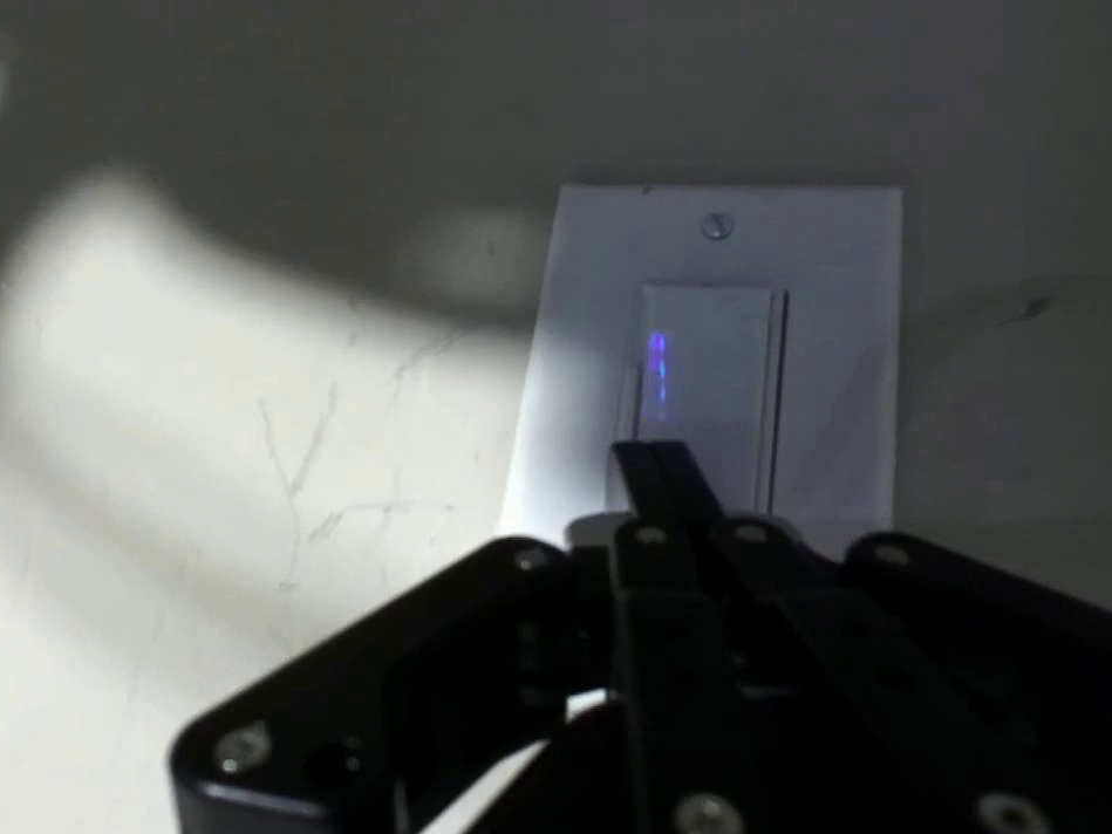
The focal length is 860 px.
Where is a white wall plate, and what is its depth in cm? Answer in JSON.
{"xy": [837, 351], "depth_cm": 18.7}
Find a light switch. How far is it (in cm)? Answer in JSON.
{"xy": [711, 364], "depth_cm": 19.3}
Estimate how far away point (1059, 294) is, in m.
0.182
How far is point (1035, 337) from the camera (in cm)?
18.0
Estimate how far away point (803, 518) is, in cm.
17.9
